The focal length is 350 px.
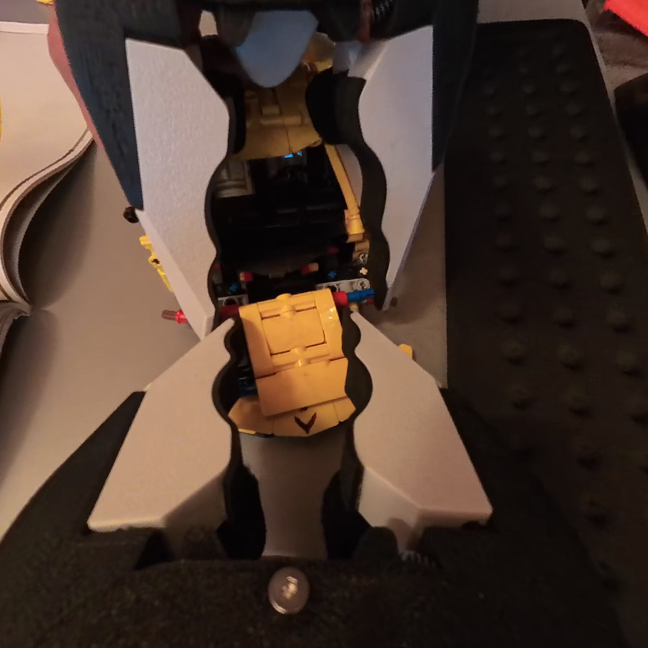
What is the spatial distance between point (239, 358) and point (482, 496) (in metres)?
0.09

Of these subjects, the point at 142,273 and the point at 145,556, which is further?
the point at 142,273

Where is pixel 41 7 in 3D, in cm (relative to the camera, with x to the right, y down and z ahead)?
(-24.1, -26.5, 29.4)

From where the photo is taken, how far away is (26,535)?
5.3 cm

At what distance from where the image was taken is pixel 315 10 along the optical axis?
0.10m

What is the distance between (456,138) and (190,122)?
7.92 inches

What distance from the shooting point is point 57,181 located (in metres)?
0.20

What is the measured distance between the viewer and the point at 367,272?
0.16 m

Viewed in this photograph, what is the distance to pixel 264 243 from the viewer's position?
0.528 ft

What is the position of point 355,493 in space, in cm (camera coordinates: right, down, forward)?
(0.7, 3.9, 7.7)

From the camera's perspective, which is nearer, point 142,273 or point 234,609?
point 234,609

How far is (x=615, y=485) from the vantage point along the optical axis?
5.71 inches

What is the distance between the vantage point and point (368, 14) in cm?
10.7

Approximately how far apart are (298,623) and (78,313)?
19.4 cm

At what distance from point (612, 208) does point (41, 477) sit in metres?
0.32

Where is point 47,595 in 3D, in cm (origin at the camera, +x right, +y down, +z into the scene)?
(-4.2, 4.1, 4.6)

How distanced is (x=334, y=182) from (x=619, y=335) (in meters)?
0.15

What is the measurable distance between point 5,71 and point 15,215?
171mm

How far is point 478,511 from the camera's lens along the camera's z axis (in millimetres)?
64

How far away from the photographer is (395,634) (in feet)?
0.14
